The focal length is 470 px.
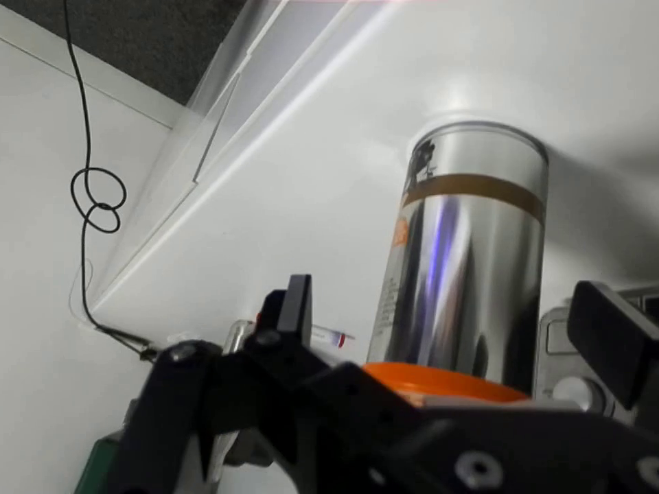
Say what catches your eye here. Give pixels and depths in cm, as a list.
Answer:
- can [469, 274]: 19.8 cm

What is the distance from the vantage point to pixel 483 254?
0.662 feet

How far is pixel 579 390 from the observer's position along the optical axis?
0.324 metres

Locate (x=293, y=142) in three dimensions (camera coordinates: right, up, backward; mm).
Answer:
(-22, 64, -288)

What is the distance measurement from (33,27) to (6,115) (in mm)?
352

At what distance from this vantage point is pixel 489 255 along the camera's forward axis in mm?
202

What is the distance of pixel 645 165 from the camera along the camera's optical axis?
0.761ft

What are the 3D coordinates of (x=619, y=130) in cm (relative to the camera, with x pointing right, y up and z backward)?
(13.3, 5.4, -21.6)

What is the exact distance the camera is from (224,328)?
94.9cm

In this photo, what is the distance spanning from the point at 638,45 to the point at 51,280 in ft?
5.553

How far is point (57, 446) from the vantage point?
56.47 inches

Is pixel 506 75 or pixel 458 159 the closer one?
pixel 506 75

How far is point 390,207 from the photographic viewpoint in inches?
13.07

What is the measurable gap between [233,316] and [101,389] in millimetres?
983

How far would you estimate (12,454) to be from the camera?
137.4cm

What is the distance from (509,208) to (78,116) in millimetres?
1843

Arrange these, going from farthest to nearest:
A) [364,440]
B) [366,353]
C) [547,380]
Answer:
[366,353]
[547,380]
[364,440]

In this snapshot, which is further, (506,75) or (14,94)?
(14,94)
